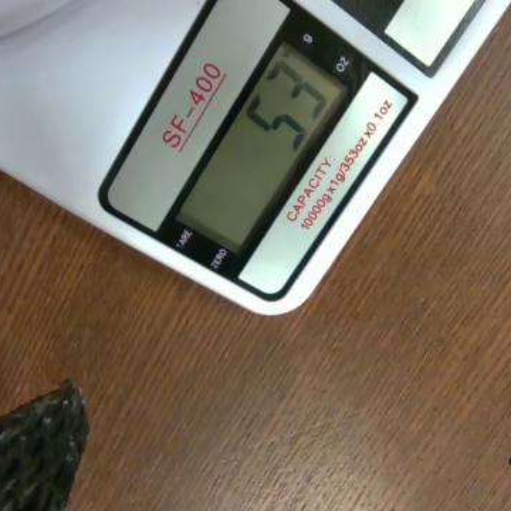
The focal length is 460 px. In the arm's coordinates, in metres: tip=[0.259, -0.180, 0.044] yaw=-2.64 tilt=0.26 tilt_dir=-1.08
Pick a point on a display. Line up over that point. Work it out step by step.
Display: pixel (295, 100)
Where the gripper would land: (307, 327)
Offset right in the image ≈ -0.004 m
Offset up in the image ≈ 0.068 m
Image right, in the arm's axes = (cos(yaw), sin(yaw)) = (cos(-2.64), sin(-2.64)) = (-0.877, -0.481)
Image up, in the arm's axes = (-sin(yaw), cos(yaw)) = (0.481, -0.877)
Move = offset right × image right + offset up × image up = -0.004 × (-0.877, -0.481) + 0.068 × (0.481, -0.877) = (0.036, -0.058) m
Goal = tip + move = (0.259, -0.180) + (0.036, -0.058) = (0.295, -0.238) m
Length of the move = √(0.036² + (-0.058)²) = 0.068 m
Already lined up (within 0.02 m)? 0.068 ≥ 0.02, so no
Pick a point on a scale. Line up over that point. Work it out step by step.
Scale: pixel (213, 121)
Where the gripper would land: (307, 327)
Offset right in the image ≈ -0.024 m
Offset up in the image ≈ 0.062 m
Image right, in the arm's axes = (cos(yaw), sin(yaw)) = (cos(-2.64), sin(-2.64)) = (-0.877, -0.481)
Image up, in the arm's axes = (-sin(yaw), cos(yaw)) = (0.481, -0.877)
Move = offset right × image right + offset up × image up = -0.024 × (-0.877, -0.481) + 0.062 × (0.481, -0.877) = (0.051, -0.043) m
Goal = tip + move = (0.259, -0.180) + (0.051, -0.043) = (0.310, -0.223) m
Length of the move = √(0.051² + (-0.043)²) = 0.067 m
Already lined up (within 0.02 m)? 0.067 ≥ 0.02, so no
